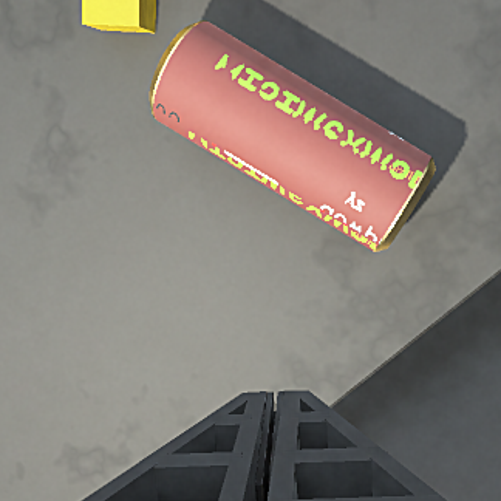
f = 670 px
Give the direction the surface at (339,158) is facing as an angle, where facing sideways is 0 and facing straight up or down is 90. 78 deg
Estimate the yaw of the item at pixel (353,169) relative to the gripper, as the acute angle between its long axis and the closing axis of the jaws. 33 deg
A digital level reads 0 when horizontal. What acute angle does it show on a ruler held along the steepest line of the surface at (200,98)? 8 deg
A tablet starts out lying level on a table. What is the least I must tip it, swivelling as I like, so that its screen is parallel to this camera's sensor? 17 deg
